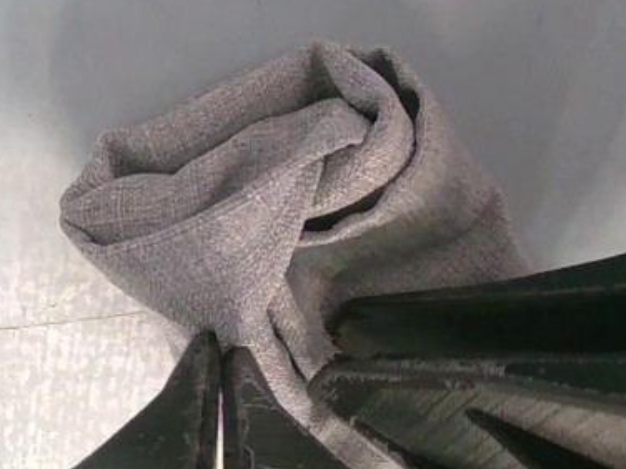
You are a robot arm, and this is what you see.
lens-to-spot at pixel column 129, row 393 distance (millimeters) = 196
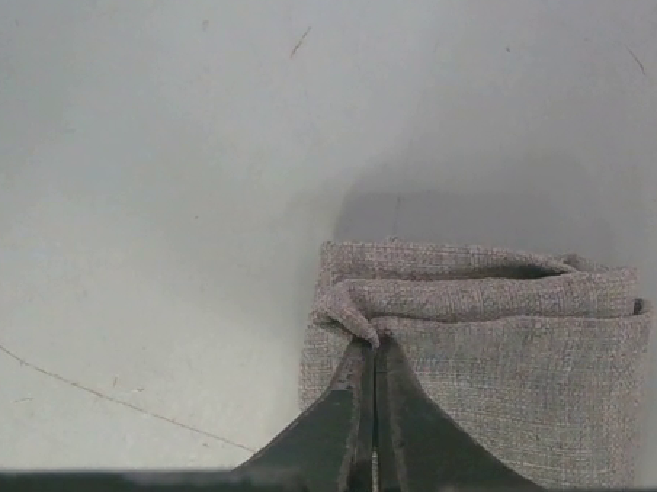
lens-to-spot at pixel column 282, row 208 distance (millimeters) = 172
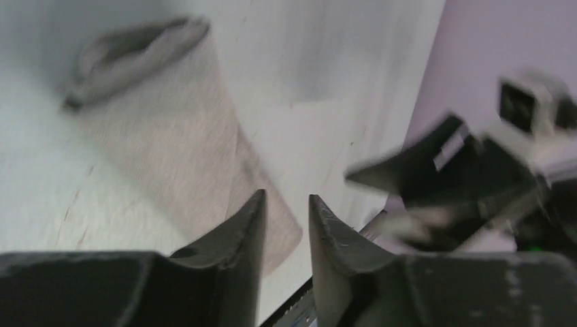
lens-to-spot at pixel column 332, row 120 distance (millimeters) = 392
